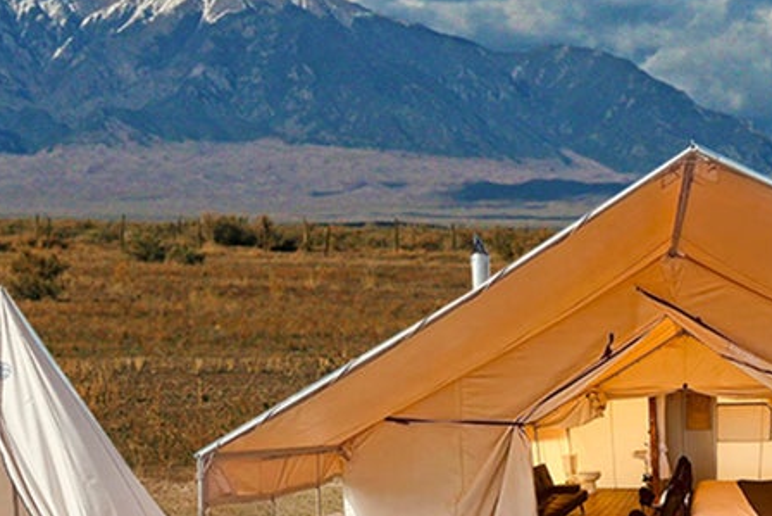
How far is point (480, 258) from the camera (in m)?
7.176
